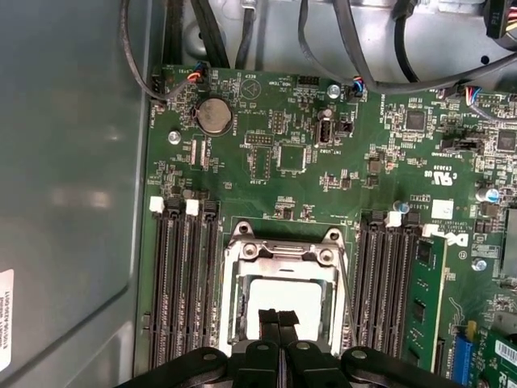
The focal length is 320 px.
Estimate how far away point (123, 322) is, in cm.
18.4
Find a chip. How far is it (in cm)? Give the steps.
Pixel: (506, 137)
Opposite edges: (505, 151), (507, 130)
Size in pixels = sqrt((507 - 505)^2 + (151 - 130)^2) = 21 px
Real size: about 1.2 cm
Depth = focal length * real size / size in pixels = 320 * 1.2 / 21 = 18.3 cm
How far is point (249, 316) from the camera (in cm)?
19.1
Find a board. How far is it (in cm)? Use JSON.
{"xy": [268, 173], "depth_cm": 19.6}
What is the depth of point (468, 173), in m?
0.20
